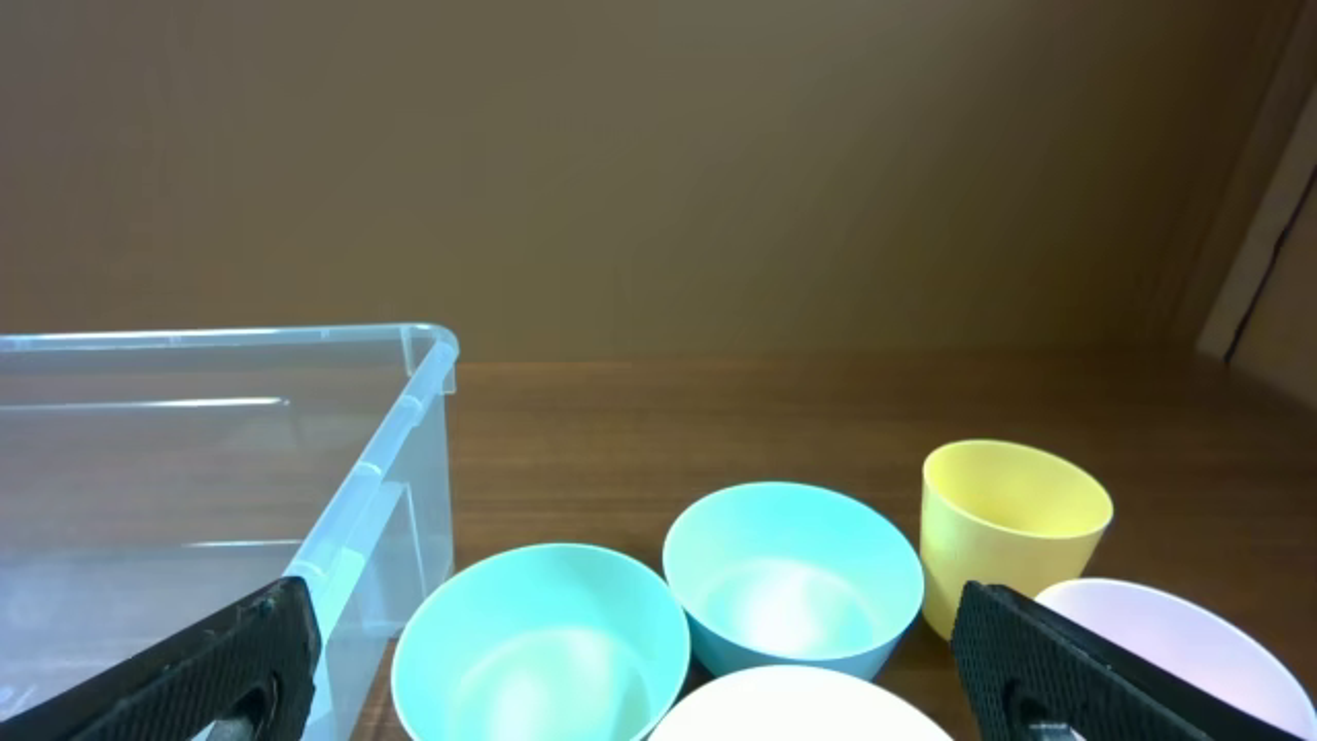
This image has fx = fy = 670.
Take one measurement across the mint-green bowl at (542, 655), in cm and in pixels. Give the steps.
Actual size ≈ 11.8 cm
Edges: (400, 642), (688, 642)
Size in the image = 688 − 400 = 288 px
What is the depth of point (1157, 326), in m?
0.660
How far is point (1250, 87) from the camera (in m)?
0.566
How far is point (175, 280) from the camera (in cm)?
58.8
